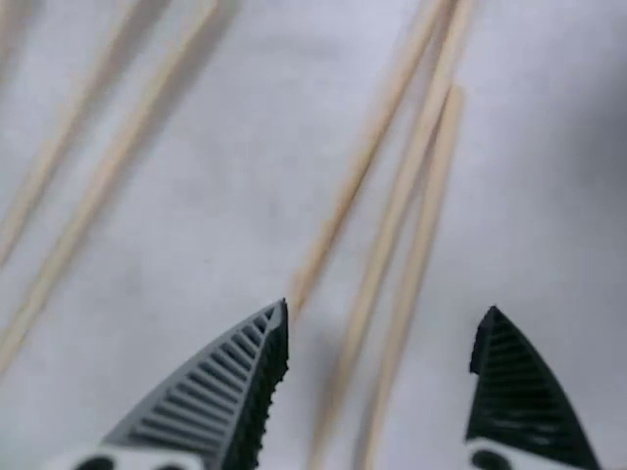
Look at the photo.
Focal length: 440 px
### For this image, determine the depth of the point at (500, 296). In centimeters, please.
roughly 16.0 centimeters

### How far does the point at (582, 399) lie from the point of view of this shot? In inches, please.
roughly 6.9 inches

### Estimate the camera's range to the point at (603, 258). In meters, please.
roughly 0.153 meters

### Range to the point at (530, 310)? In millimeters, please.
roughly 162 millimeters

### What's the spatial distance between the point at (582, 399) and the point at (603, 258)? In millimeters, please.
roughly 61 millimeters

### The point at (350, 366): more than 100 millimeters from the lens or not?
yes

